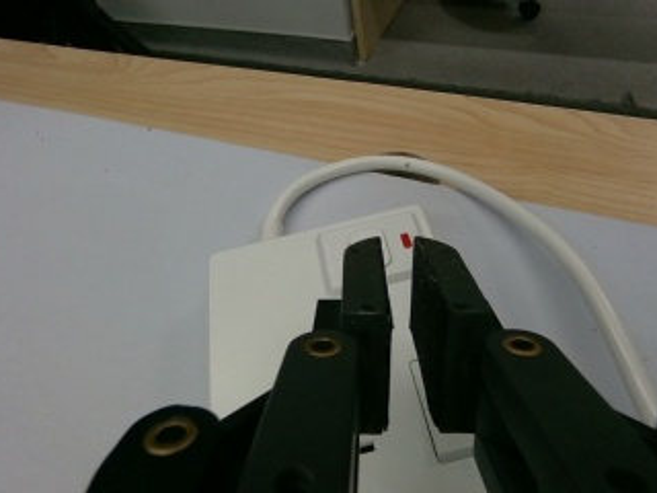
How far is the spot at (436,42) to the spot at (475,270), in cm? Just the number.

145.7

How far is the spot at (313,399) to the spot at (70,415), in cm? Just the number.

14.9

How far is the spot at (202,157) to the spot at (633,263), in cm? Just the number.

21.3

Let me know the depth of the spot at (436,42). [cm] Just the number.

143.3

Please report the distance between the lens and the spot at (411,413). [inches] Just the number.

4.9

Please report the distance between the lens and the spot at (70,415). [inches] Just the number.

6.7

